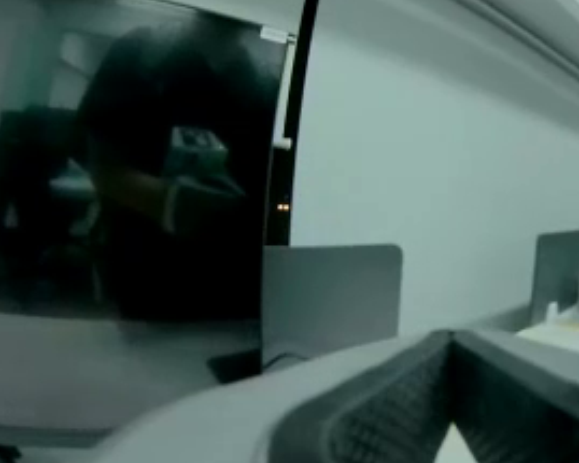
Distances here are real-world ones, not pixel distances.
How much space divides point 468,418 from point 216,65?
0.795ft

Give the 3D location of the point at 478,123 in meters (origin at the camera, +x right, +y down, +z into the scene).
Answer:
(0.468, -0.273, 0.692)

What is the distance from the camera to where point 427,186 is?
0.674m

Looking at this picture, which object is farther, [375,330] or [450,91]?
[450,91]

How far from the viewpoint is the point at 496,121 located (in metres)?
0.708

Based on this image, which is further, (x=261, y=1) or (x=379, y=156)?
(x=379, y=156)

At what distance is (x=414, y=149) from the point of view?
65.1cm

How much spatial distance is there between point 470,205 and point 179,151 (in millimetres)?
711

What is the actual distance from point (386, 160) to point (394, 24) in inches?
12.22

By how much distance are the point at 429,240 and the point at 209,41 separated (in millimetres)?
627

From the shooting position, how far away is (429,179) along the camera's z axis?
0.672 metres

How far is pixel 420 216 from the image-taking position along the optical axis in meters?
0.679

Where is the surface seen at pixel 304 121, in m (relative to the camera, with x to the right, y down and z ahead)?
(0.020, -0.198, 0.583)

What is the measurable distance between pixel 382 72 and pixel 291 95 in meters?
0.205

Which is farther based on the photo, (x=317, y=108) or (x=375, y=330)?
(x=317, y=108)

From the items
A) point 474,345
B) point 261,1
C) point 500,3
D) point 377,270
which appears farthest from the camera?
point 500,3

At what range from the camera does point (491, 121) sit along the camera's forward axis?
2.302 feet

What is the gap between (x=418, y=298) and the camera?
0.706 metres

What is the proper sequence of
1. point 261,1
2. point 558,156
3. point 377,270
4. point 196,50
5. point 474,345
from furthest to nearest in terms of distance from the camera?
point 558,156, point 261,1, point 377,270, point 196,50, point 474,345

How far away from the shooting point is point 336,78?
585mm

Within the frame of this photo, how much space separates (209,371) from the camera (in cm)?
26.1

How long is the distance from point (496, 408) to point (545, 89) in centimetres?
113.7

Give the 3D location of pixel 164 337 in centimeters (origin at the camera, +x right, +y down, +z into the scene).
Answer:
(-9.1, 7.5, 24.7)
